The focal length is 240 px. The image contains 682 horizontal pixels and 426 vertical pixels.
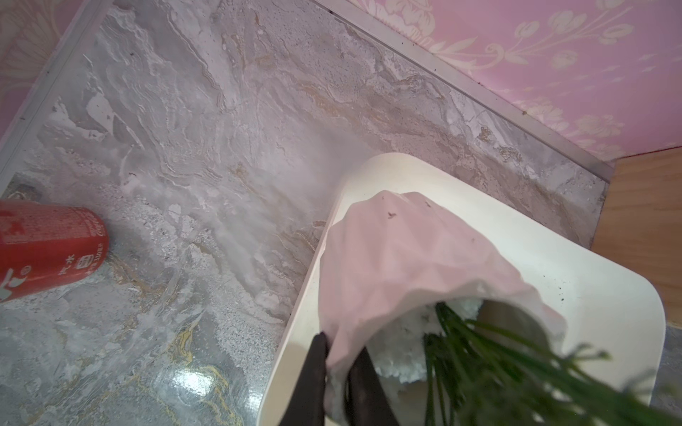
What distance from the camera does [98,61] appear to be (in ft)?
0.75

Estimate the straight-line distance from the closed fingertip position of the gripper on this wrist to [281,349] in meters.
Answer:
0.18

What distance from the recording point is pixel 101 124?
226 millimetres

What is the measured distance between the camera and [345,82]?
0.898 feet

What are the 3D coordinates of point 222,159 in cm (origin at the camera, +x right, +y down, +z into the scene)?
(-11.8, -4.8, 24.5)

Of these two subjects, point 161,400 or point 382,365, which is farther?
point 161,400

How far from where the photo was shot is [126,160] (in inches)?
9.01

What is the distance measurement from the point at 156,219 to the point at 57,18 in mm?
229

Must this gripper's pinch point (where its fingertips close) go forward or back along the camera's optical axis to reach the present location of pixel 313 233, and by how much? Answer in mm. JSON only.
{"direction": "forward", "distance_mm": 164}

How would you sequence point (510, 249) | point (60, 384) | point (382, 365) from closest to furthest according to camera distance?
point (382, 365) < point (60, 384) < point (510, 249)

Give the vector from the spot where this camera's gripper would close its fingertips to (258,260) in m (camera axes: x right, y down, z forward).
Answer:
(-0.083, -0.001, 0.152)

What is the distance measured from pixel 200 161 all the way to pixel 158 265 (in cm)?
10.2

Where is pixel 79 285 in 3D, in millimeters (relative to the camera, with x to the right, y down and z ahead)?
(-236, 65, 217)

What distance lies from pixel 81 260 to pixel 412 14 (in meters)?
0.39

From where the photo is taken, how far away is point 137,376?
0.22m

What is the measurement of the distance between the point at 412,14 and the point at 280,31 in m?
0.15

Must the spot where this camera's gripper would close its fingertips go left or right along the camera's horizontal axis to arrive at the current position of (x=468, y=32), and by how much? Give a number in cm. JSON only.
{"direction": "right", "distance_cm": 14.7}

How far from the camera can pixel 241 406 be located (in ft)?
0.78

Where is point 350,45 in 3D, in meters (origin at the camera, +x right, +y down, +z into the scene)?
(0.013, -0.177, 0.276)

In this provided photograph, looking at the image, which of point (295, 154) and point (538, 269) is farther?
point (538, 269)

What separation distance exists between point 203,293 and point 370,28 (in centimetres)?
33.2

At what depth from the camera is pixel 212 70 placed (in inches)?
9.73

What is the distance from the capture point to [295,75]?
0.26 metres

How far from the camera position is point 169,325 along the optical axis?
22.9 centimetres

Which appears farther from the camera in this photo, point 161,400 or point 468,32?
point 468,32

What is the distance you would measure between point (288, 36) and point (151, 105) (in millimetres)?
155

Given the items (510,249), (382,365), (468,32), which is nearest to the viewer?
(382,365)
